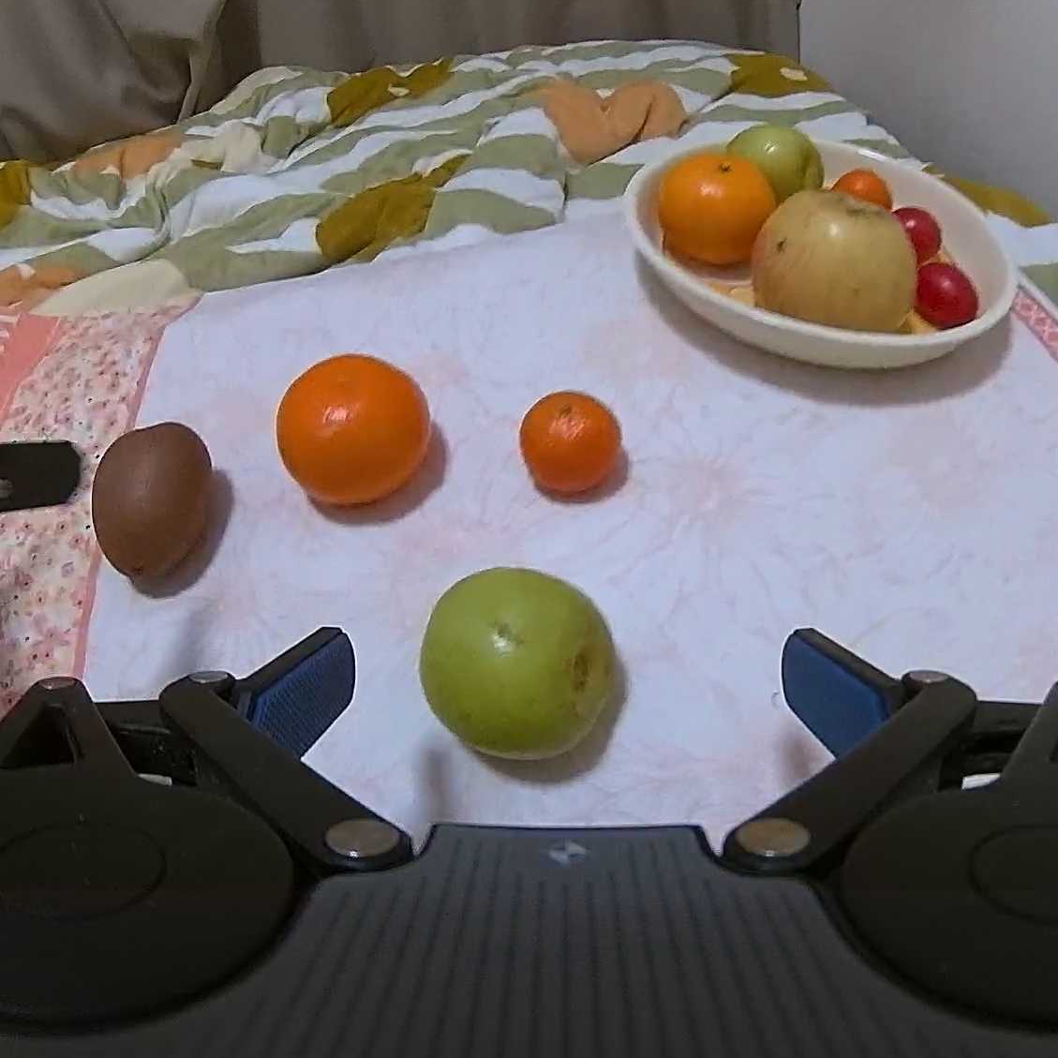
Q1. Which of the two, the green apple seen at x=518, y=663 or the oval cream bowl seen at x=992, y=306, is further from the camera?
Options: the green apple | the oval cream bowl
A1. the oval cream bowl

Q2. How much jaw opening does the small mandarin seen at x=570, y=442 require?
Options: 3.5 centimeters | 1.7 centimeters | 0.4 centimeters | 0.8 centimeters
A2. 3.5 centimeters

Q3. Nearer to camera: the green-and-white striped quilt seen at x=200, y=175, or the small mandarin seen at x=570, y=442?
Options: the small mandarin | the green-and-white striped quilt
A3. the small mandarin

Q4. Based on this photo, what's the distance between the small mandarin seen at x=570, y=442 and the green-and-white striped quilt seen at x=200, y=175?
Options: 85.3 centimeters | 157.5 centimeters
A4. 85.3 centimeters

